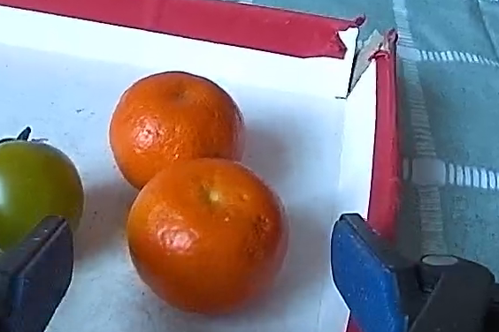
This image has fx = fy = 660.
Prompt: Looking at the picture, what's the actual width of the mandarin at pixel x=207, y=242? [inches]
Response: About 1.7 inches

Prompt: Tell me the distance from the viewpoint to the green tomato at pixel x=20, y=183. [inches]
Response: About 7.1 inches

